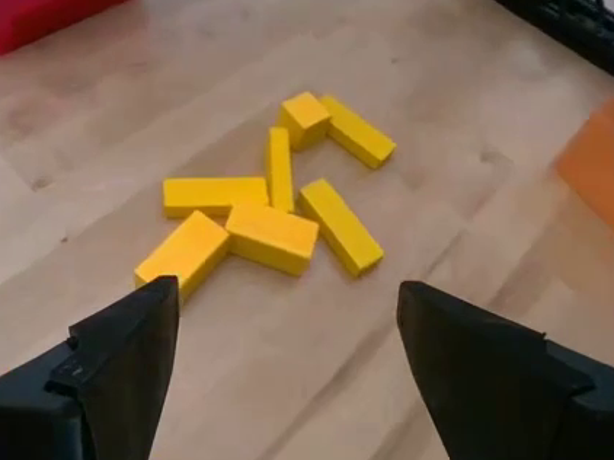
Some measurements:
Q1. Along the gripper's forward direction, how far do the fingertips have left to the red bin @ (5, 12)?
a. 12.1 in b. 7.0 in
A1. a

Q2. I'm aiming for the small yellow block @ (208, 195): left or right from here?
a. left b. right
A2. a

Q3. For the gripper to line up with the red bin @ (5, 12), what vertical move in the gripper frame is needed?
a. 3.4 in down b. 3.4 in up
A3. b

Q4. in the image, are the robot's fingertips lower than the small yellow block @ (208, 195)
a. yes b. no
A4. a

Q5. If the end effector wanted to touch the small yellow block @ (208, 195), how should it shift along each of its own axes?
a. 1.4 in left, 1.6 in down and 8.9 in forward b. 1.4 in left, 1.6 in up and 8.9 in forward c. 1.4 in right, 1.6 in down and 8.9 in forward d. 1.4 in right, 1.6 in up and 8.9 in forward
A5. a

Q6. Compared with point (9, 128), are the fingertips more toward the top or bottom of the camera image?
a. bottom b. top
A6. a

